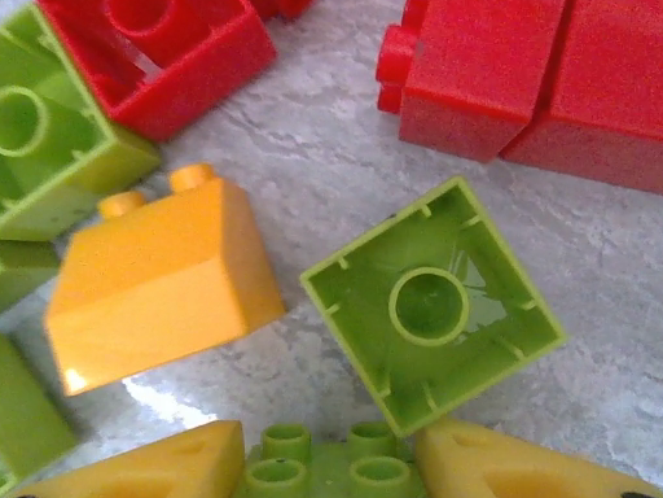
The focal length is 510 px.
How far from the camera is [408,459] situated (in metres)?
0.091

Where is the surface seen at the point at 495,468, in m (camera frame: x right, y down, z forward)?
(0.023, 0.031, 0.070)

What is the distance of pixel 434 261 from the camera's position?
0.310 feet

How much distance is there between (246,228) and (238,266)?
16 mm

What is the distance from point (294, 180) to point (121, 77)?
0.039 meters

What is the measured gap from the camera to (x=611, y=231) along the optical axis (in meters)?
0.101

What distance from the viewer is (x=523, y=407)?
102 millimetres

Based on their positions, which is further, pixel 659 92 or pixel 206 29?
pixel 206 29

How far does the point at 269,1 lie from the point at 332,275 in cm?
5.6

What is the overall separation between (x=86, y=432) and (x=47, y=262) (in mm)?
39

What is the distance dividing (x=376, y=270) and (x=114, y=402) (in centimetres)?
6.6

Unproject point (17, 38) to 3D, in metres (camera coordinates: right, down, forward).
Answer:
(-0.058, -0.039, 0.092)

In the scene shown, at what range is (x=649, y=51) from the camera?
71 millimetres

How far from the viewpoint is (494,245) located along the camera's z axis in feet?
0.269

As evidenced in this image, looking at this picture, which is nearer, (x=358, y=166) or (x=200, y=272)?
(x=200, y=272)

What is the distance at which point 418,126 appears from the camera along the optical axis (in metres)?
0.092

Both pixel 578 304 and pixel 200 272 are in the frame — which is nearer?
pixel 200 272

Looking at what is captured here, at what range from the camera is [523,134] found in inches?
3.34

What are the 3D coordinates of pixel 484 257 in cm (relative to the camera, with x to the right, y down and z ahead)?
(2.7, 0.1, 9.0)

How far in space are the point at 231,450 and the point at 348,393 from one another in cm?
3.2

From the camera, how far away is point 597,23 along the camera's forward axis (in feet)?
0.237
